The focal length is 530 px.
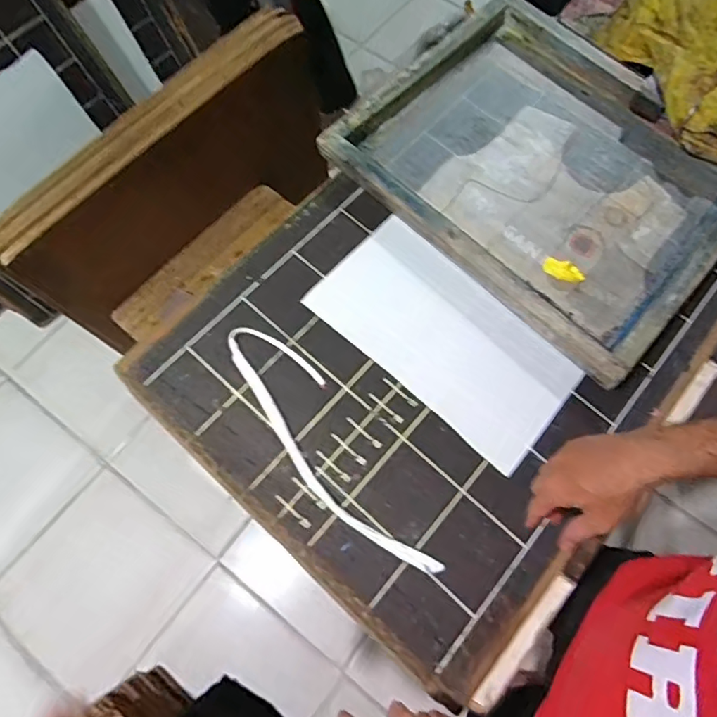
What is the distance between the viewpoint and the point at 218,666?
1317mm

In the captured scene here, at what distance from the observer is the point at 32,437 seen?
1.552 m

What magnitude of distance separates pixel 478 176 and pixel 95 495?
128.0 centimetres

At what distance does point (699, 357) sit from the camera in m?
0.698

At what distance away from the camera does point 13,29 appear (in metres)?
1.215

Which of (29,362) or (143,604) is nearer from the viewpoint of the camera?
(143,604)

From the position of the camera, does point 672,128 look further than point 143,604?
No

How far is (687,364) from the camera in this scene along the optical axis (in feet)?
2.286

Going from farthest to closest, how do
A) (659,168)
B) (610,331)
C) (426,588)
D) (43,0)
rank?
(43,0), (659,168), (610,331), (426,588)

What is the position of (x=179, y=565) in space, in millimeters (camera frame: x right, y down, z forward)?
(-439, 514, 1404)

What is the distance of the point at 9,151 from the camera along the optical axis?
1.317 meters

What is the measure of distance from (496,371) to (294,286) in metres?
0.309

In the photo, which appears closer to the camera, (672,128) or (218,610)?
(672,128)

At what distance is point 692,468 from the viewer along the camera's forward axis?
16.25 inches

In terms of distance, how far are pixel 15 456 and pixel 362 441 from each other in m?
1.268

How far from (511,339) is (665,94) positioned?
0.478m

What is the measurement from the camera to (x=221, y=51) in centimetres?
85.8

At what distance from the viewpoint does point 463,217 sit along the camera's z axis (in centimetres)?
78.2

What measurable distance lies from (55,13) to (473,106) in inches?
41.09

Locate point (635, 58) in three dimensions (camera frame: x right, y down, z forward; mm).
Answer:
(464, -502, 813)

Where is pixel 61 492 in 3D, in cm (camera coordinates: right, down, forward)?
(-77.0, 34.8, 149.3)

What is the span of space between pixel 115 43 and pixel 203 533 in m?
1.312

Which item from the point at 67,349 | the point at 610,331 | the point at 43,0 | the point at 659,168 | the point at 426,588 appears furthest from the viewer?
the point at 67,349
